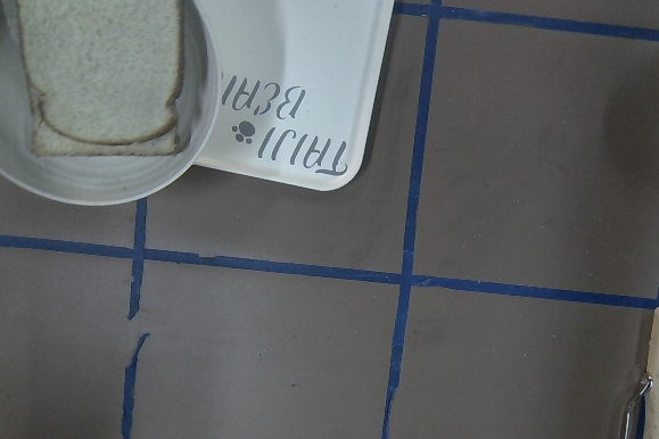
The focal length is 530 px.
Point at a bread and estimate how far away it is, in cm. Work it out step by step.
Position in the image: (103, 55)
Opposite edges: (26, 75), (181, 75)
Apparent span = 181 - 26 = 155 px
Actual span ~ 11.4 cm
Depth = focal length * actual span / apparent span = 530 * 11.4 / 155 = 39.0 cm
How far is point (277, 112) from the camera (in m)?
0.47
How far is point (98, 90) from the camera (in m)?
0.40
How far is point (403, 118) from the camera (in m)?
0.47
